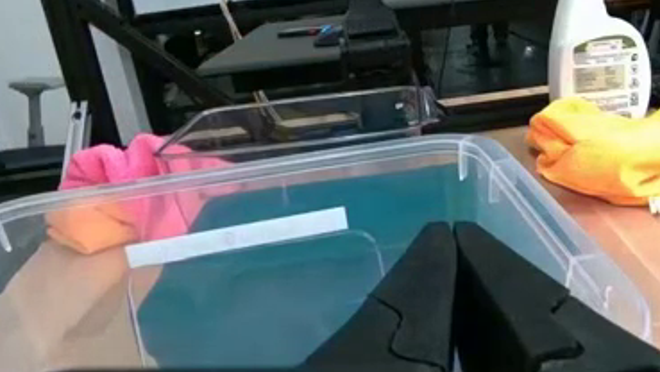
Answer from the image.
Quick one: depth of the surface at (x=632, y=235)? approx. 45.3 centimeters
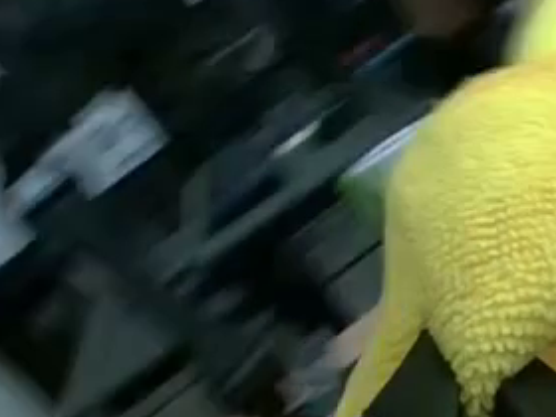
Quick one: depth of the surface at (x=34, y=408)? approx. 328.9 centimeters
